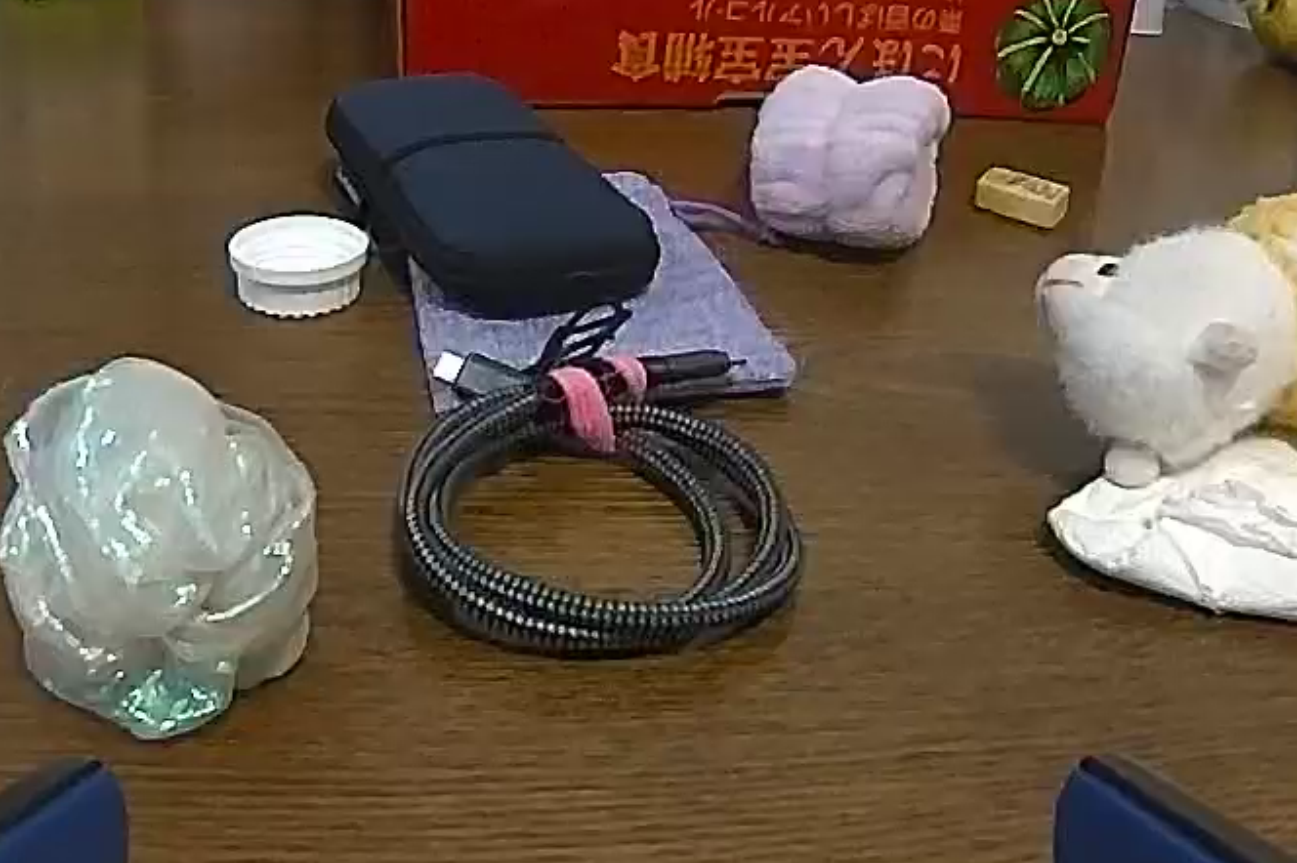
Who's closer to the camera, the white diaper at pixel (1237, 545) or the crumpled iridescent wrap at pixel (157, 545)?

The crumpled iridescent wrap, I think.

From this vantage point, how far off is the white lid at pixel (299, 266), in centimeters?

Close to 41.0 centimeters.

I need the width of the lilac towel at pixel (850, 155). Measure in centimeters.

The lilac towel at pixel (850, 155): about 6.2 centimeters.

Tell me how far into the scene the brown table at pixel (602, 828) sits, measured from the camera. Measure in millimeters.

Roughly 252 millimeters.

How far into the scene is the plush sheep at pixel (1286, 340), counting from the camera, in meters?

Somewhere near 0.341 meters.

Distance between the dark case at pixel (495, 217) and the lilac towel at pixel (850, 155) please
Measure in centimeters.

Roughly 11.7 centimeters.

